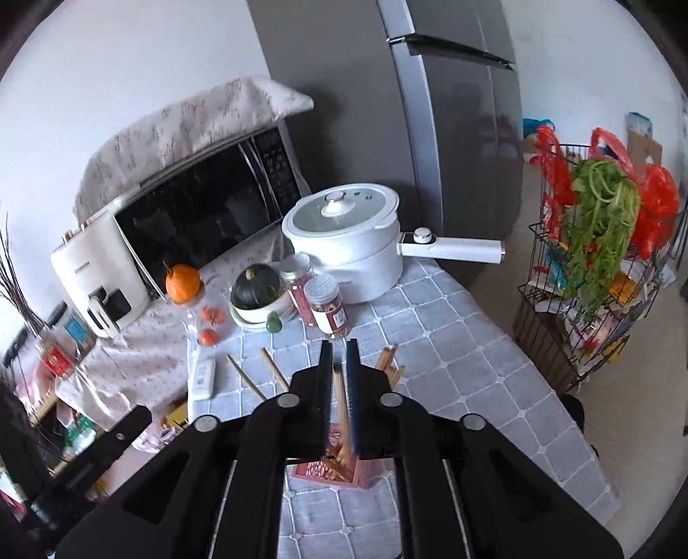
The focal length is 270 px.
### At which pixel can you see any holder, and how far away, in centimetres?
(331, 471), 23.7 centimeters

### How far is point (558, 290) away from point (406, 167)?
I'd say 45.3 centimeters.

